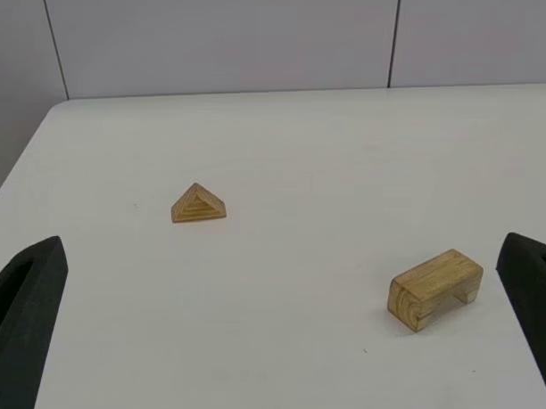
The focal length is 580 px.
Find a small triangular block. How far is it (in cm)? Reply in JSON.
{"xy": [198, 206], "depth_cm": 50.2}
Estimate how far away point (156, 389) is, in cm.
36.6
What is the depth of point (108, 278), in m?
0.452
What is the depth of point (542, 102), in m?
0.665
